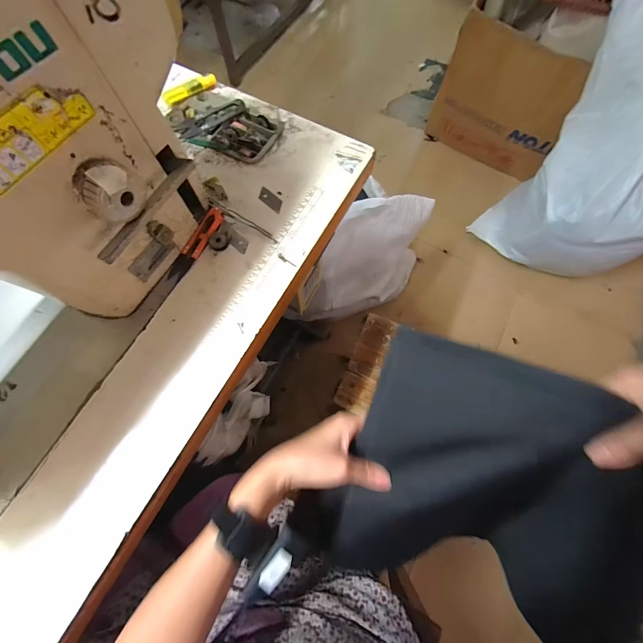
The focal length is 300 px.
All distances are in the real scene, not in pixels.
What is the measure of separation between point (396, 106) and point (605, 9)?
75.0 centimetres

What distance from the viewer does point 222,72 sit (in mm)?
1433

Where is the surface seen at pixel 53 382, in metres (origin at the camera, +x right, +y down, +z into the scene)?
(-0.277, 0.063, 0.313)

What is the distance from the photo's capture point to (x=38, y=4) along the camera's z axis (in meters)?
0.16

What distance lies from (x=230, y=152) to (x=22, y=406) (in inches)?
14.52

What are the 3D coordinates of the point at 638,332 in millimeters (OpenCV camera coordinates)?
(1140, 40, 1090)

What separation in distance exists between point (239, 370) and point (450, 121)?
144.2 centimetres

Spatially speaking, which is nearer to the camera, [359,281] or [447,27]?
[359,281]

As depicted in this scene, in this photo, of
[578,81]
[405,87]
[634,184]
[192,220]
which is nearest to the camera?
[192,220]

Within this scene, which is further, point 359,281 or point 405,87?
point 405,87

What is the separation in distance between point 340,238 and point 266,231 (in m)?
0.34

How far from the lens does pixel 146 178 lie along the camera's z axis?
0.27m

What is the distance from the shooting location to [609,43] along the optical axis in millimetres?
779

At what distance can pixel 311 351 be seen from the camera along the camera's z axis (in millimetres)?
1061

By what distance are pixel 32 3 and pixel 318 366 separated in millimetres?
976

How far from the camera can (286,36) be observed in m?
1.61

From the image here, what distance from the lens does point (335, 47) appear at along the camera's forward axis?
63.10 inches

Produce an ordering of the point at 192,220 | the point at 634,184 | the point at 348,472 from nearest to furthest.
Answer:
the point at 348,472
the point at 192,220
the point at 634,184

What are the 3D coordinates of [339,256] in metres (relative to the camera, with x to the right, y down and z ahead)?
(0.042, -0.149, 0.691)

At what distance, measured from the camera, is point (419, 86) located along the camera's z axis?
1.48 meters

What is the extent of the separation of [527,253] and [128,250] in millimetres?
1210

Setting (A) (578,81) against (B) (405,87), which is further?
(B) (405,87)

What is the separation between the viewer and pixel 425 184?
128.4 cm
